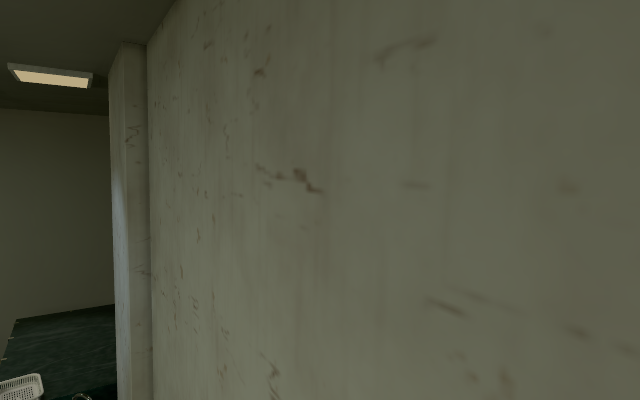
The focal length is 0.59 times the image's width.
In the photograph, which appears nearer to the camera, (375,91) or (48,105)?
(375,91)

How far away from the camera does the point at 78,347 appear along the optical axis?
308.2cm

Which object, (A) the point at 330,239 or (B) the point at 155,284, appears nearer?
(A) the point at 330,239

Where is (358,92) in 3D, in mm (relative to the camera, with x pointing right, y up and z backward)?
(39, 109, -390)

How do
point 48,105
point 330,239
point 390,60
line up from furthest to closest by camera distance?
point 48,105 > point 330,239 > point 390,60

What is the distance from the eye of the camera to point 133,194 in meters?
1.48

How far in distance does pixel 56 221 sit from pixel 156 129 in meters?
3.33

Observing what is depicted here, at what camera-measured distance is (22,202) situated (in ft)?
12.22

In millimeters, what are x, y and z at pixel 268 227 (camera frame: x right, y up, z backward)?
(-78, -42, -584)

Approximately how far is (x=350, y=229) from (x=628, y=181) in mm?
248

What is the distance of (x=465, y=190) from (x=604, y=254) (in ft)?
0.32

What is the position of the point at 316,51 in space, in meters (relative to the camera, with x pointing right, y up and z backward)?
(-0.004, 0.175, -0.454)

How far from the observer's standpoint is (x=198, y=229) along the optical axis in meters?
0.92

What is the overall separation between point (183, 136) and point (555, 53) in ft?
3.06

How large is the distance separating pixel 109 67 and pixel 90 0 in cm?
87.4

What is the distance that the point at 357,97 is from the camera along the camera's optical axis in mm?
392

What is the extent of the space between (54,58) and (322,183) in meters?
1.80

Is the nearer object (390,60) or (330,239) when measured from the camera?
(390,60)

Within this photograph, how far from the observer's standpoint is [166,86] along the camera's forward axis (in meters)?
1.17

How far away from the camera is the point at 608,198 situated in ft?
0.69

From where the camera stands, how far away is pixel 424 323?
0.33 m

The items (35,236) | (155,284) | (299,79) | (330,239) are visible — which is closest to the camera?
(330,239)

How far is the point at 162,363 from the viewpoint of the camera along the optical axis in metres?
1.39
